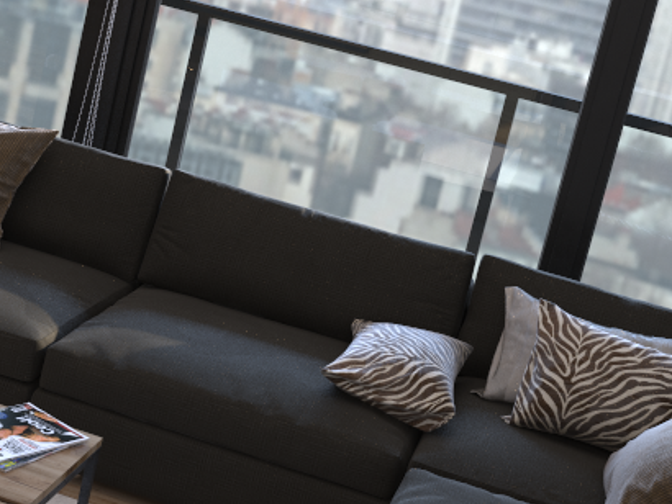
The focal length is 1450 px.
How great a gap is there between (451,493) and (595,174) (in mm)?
1568

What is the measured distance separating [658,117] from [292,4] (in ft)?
4.03

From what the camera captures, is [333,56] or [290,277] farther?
[333,56]

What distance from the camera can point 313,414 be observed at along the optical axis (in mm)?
3663

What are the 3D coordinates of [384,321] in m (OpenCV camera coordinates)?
(0.14, 0.20, 4.22)

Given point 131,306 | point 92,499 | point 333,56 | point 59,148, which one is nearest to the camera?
point 92,499

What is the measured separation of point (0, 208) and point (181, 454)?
42.3 inches

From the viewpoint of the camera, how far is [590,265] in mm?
4706

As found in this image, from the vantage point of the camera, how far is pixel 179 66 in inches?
191

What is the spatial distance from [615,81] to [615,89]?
1.0 inches

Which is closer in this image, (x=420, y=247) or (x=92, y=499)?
(x=92, y=499)

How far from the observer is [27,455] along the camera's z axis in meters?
3.05

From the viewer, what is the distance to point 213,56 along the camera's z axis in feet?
15.8

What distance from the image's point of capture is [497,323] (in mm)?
4181

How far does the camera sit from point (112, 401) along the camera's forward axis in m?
3.71

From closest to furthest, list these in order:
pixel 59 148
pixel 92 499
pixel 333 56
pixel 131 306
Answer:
pixel 92 499, pixel 131 306, pixel 59 148, pixel 333 56

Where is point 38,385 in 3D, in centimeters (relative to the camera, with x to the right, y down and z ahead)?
(-78, 35, 381)

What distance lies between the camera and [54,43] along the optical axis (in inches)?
194

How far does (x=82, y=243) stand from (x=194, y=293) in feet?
1.24

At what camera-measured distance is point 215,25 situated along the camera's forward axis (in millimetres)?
4799

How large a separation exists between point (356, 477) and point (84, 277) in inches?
44.7

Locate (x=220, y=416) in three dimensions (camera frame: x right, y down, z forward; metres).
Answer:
(-0.29, 0.41, 3.65)

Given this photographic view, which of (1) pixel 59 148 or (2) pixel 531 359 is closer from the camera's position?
(2) pixel 531 359
